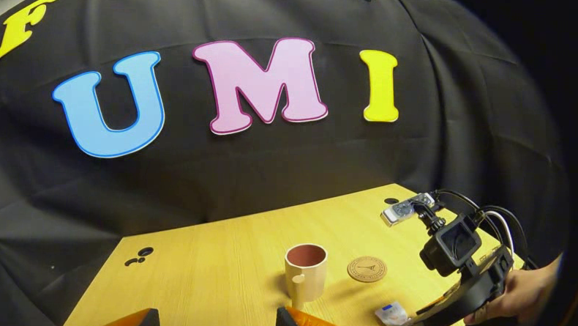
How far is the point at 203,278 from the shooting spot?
1.419ft

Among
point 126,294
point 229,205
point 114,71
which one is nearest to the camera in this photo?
point 126,294

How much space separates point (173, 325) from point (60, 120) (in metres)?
0.67

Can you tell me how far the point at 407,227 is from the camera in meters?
0.59

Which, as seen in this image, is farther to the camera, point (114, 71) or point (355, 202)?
point (355, 202)

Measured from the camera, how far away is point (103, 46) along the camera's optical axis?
1.393 feet

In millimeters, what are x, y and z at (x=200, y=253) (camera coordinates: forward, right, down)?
(529, -223, 266)

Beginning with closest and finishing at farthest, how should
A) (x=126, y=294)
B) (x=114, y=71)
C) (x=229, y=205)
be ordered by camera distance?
(x=126, y=294)
(x=114, y=71)
(x=229, y=205)

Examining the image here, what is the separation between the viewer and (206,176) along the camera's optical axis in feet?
2.08

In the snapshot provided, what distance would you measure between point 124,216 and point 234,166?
0.38 m

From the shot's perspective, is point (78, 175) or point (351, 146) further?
point (351, 146)

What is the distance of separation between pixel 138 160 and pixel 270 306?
532 mm

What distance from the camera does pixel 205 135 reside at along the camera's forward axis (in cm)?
59.8

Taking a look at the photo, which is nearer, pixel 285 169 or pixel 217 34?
pixel 217 34

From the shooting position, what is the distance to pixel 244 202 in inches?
27.84

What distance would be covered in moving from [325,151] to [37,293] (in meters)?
1.12

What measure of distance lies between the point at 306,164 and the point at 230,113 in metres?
0.28

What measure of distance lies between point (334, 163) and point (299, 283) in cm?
48.6

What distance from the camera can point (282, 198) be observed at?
748 mm

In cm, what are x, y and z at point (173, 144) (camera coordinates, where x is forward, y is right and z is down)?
(57.2, -30.1, -6.5)

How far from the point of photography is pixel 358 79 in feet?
2.29

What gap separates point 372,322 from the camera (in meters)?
0.29

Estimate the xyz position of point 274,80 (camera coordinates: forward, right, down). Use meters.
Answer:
(0.619, -0.024, -0.258)
